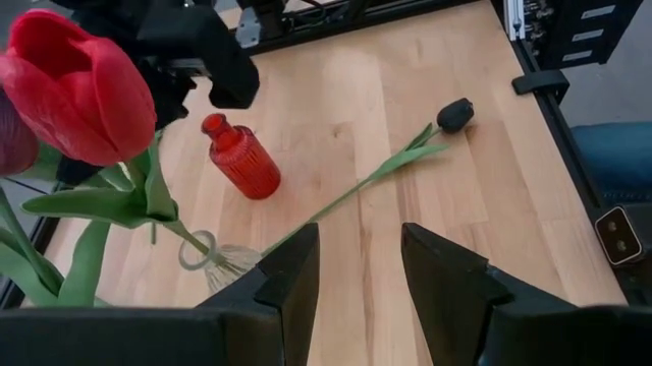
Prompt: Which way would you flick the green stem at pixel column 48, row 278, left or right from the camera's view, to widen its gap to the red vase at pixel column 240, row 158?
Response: Left.

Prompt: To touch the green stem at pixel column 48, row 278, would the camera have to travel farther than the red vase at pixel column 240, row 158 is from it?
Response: No.

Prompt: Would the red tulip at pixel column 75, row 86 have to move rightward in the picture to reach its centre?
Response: Yes.

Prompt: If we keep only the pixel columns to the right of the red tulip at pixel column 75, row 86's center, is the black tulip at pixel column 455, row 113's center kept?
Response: Yes.

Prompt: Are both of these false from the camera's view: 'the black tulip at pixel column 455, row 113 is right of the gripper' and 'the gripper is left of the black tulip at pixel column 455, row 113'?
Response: No.

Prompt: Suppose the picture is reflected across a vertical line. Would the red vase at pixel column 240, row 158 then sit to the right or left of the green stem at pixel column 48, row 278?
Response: Left.

